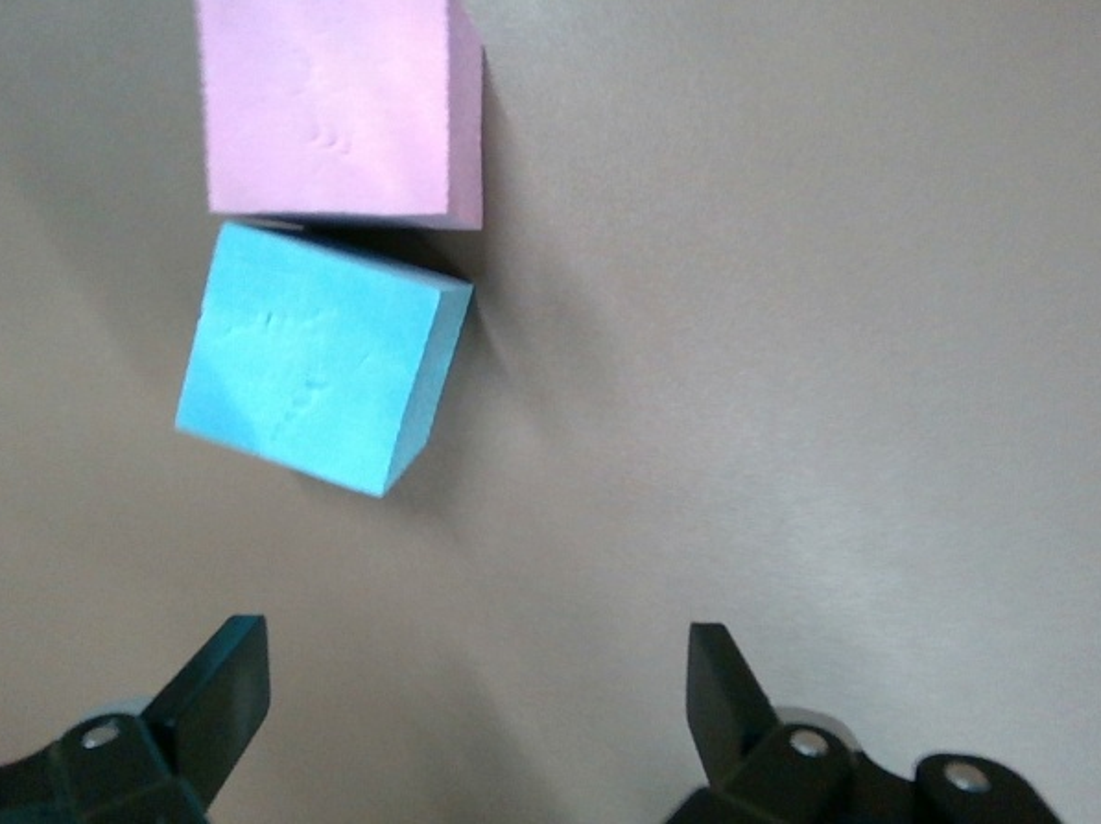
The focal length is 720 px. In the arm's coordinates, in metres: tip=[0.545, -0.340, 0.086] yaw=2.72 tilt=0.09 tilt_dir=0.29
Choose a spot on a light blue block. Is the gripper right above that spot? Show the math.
Light blue block: pixel (323, 340)
Where the gripper would land: (512, 526)
Offset right in the picture ≈ -0.043 m
Offset up in the picture ≈ 0.073 m
Picture right, in the arm's axes = (cos(yaw), sin(yaw)) = (cos(2.72), sin(2.72)) = (-0.912, 0.409)
Picture up, in the arm's axes = (-sin(yaw), cos(yaw)) = (-0.409, -0.912)
Move = offset right · picture right + offset up · picture up = -0.043 · (-0.912, 0.409) + 0.073 · (-0.409, -0.912) = (0.009, -0.084) m
Goal = tip + move = (0.545, -0.340) + (0.009, -0.084) = (0.554, -0.424) m
Distance to move = √(0.009² + (-0.084)²) = 0.084 m
Lined up (within 0.02 m)? 0.084 ≥ 0.02, so no
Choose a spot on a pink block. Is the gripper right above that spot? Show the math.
Pink block: pixel (340, 72)
Where the gripper would land: (512, 526)
Offset right in the picture ≈ -0.034 m
Offset up in the picture ≈ 0.138 m
Picture right, in the arm's axes = (cos(yaw), sin(yaw)) = (cos(2.72), sin(2.72)) = (-0.912, 0.409)
Picture up, in the arm's axes = (-sin(yaw), cos(yaw)) = (-0.409, -0.912)
Move = offset right · picture right + offset up · picture up = -0.034 · (-0.912, 0.409) + 0.138 · (-0.409, -0.912) = (-0.025, -0.140) m
Goal = tip + move = (0.545, -0.340) + (-0.025, -0.140) = (0.520, -0.480) m
Distance to move = √((-0.025)² + (-0.140)²) = 0.142 m
Lined up (within 0.02 m)? 0.142 ≥ 0.02, so no
